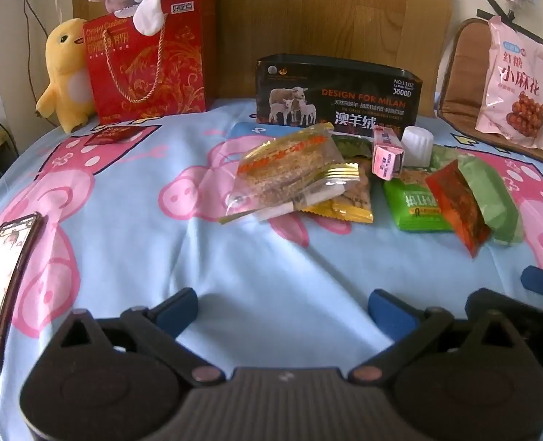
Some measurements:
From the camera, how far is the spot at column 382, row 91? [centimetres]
The spot at column 382, row 91 sits about 26.3 centimetres away.
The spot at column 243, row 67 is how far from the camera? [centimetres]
Looks like 44.0 centimetres.
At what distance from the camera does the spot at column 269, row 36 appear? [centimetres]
Its depth is about 40.0 centimetres.
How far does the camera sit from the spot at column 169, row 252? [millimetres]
It's 174 millimetres away.
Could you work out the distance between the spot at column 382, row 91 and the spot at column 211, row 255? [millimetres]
The distance is about 251 millimetres.
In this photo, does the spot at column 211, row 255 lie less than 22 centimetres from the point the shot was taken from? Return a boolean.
True
